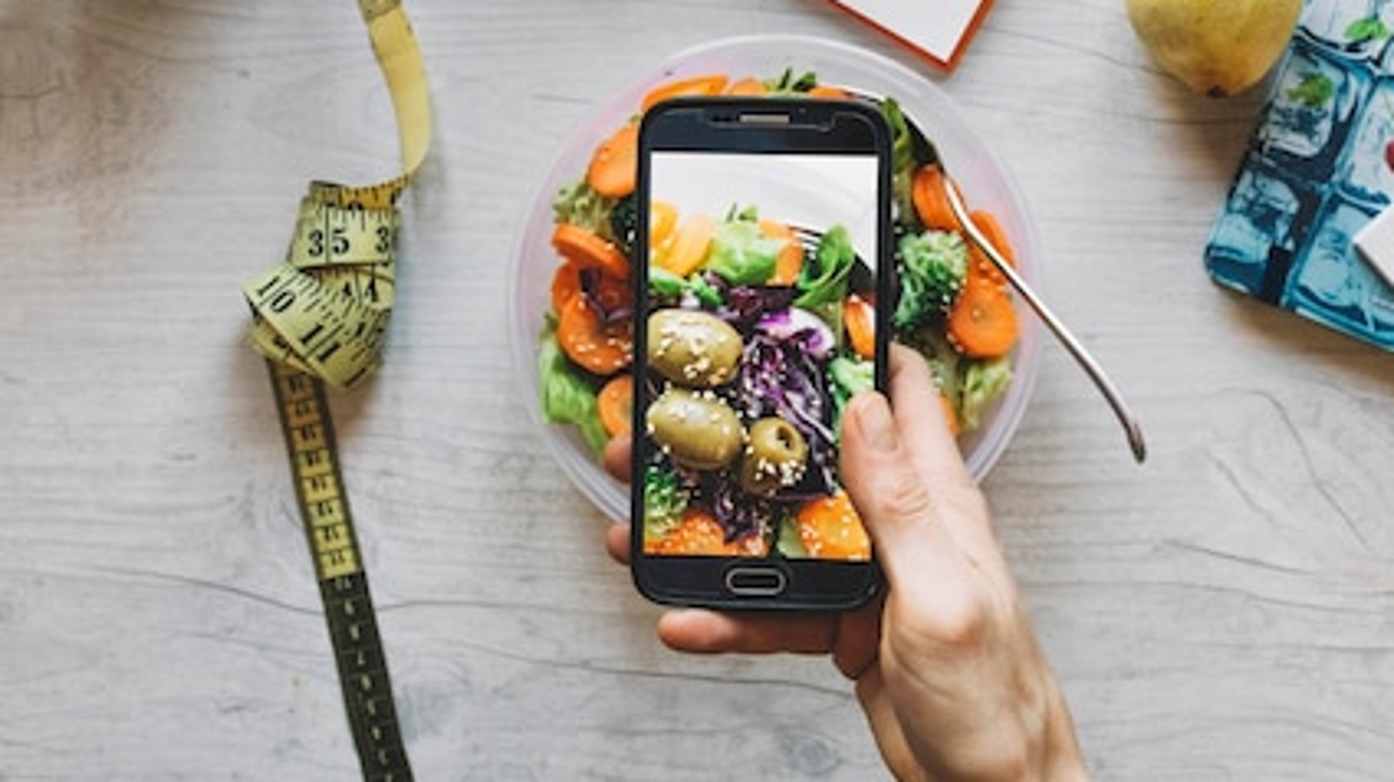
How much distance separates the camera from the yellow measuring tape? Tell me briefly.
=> Somewhere near 868 millimetres.
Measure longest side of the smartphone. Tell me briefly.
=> 155 millimetres or so.
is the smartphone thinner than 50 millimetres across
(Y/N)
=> N
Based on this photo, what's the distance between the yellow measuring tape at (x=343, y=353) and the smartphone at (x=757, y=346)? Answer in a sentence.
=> It's about 156 millimetres.
